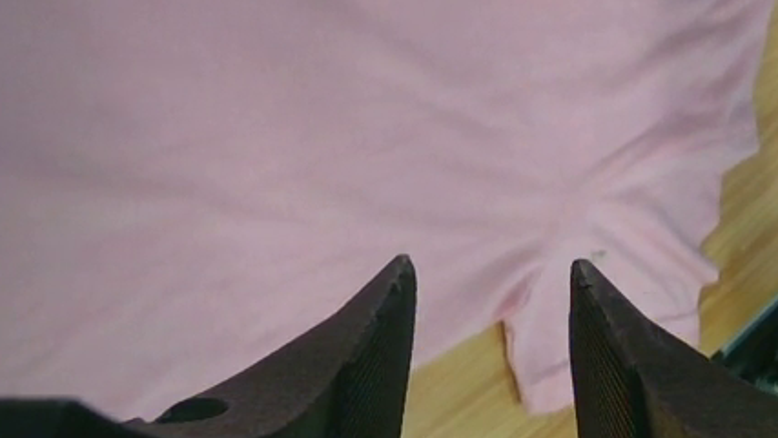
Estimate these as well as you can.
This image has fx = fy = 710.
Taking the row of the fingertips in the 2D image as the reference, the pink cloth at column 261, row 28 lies above it.
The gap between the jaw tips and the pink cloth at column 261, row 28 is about 0.140 metres.
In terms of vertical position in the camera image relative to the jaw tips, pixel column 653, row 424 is further down.
